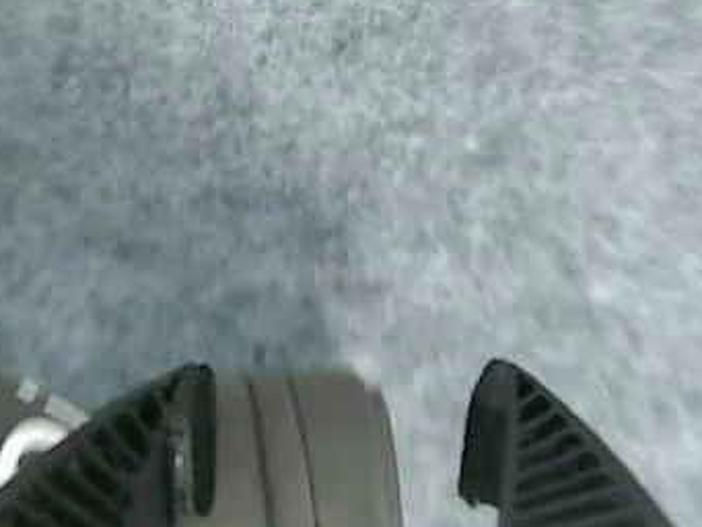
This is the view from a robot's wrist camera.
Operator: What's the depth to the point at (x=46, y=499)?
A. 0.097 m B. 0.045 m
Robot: A. 0.097 m
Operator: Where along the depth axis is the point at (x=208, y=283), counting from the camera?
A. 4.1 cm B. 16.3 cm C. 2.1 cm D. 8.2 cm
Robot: B. 16.3 cm
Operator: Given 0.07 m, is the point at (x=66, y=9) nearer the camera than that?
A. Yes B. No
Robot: B. No
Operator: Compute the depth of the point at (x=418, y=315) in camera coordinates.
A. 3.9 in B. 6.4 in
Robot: B. 6.4 in
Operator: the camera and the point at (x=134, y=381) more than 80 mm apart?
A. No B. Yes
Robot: B. Yes
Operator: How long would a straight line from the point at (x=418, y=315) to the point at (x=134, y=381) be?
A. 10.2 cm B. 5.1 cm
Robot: B. 5.1 cm
